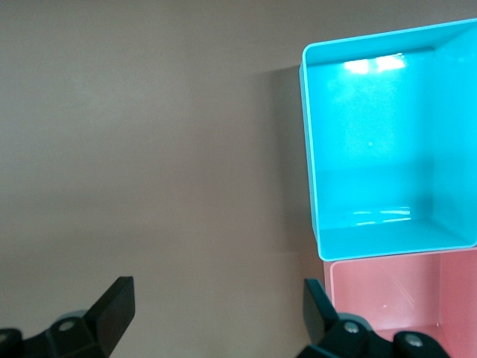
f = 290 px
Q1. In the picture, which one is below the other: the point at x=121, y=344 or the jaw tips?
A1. the point at x=121, y=344

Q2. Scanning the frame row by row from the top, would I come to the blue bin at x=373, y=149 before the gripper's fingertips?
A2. yes

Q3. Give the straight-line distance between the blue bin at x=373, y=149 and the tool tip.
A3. 43.5 centimetres

